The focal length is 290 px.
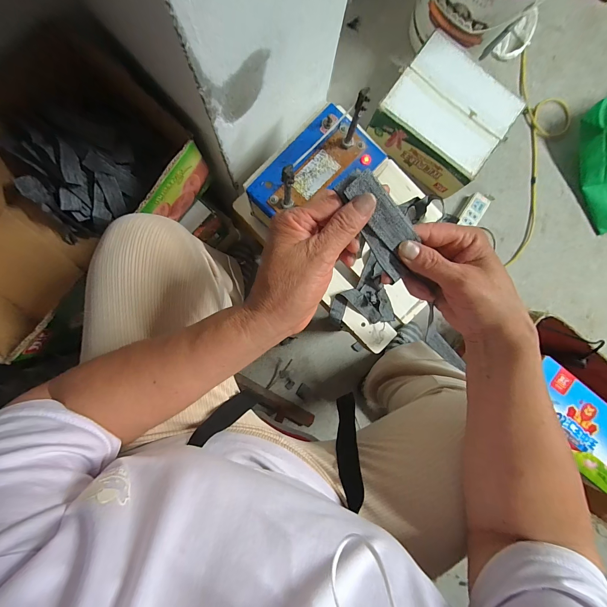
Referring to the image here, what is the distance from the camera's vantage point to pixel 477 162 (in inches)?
28.42

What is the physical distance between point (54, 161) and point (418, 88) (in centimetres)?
76.2

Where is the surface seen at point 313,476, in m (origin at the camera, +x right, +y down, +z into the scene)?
(0.011, 0.197, 0.334)

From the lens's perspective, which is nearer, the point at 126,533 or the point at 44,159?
the point at 126,533

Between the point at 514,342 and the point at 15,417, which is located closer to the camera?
the point at 15,417

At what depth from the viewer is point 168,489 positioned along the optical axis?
0.632 feet

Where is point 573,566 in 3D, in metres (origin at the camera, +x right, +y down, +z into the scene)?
(0.218, 0.212, 0.237)

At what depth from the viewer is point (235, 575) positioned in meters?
0.164

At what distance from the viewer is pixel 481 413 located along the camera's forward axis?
285 millimetres

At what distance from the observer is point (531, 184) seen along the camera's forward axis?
33.89 inches

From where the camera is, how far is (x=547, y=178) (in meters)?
0.859

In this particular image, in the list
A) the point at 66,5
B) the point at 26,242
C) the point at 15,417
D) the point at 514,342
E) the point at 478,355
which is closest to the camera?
the point at 15,417

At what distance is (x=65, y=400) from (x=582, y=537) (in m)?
0.448

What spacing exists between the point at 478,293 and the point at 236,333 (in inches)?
7.80

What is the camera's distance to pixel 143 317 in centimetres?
31.1

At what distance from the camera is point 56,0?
36.1 cm

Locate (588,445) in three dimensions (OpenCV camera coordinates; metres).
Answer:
(0.579, 0.289, 0.598)

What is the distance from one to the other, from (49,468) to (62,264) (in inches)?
17.00

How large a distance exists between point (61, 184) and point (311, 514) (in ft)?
1.771

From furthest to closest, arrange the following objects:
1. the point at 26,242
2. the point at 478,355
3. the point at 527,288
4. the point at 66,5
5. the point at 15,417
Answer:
the point at 527,288 > the point at 26,242 > the point at 66,5 > the point at 478,355 > the point at 15,417

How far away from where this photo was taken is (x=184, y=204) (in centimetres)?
47.7

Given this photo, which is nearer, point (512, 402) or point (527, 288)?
point (512, 402)

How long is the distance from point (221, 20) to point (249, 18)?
0.038 metres
